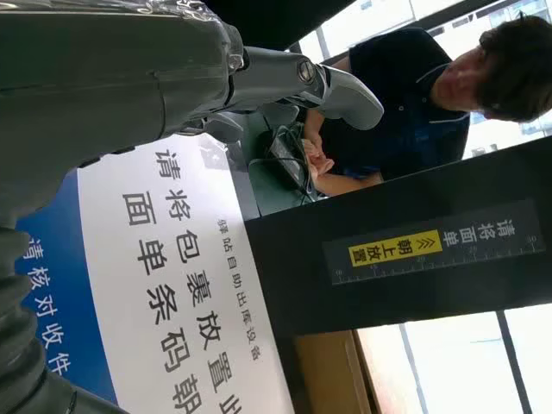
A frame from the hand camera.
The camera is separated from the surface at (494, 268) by 33.4cm.
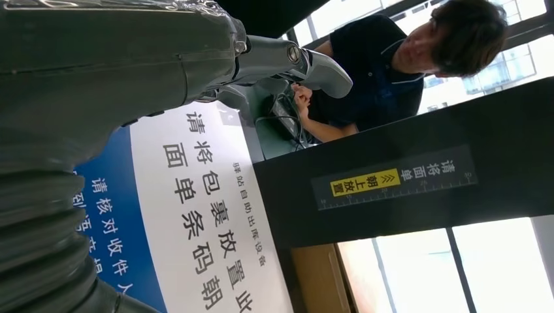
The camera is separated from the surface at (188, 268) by 28.4cm.
